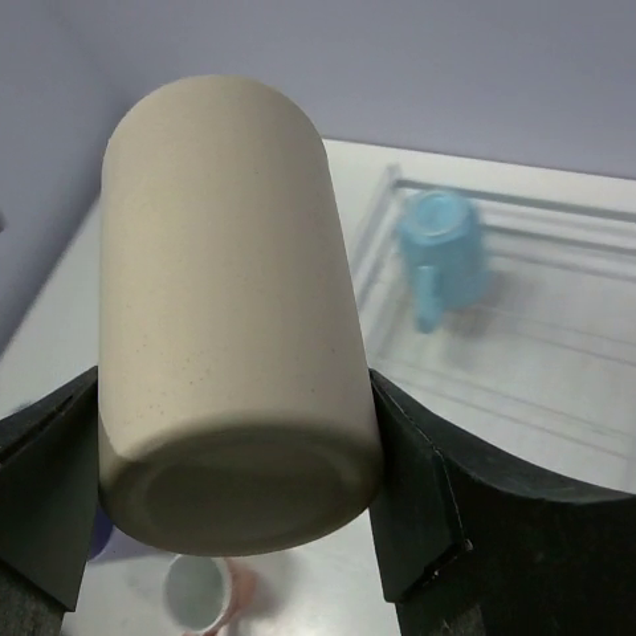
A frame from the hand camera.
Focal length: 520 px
For my lab report, what is the width of the tan cup at pixel 240,447?
1: 6.1cm 2: 2.6cm 3: 1.7cm 4: 4.0cm

1

How wide should I open the fingers to get around the light blue cup at pixel 441,232?
1: 4.5cm 2: 11.6cm 3: 18.6cm 4: 7.2cm

4

distance the tan cup at pixel 240,447 and the light blue cup at pixel 441,232
1: 20.6cm 2: 38.4cm

2

Looking at this photo, is the tan cup at pixel 240,447 or the light blue cup at pixel 441,232 farther from where the picture was taken?
1: the light blue cup 2: the tan cup

1

length the tan cup at pixel 240,447 please
1: 8.7cm 2: 13.2cm

2

